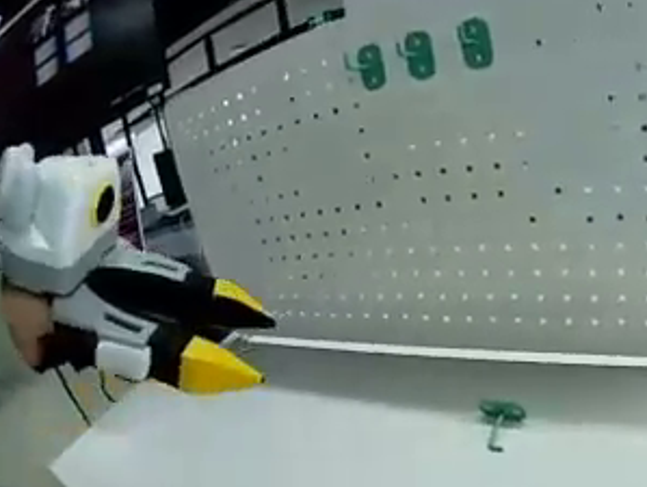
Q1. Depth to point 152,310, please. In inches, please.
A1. 11.2 inches

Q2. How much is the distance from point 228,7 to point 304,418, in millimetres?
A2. 4829 millimetres

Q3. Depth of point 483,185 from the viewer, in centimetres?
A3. 38.5 centimetres

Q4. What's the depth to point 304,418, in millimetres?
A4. 456 millimetres

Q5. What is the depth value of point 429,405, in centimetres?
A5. 40.8 centimetres

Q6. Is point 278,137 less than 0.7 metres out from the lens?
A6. Yep

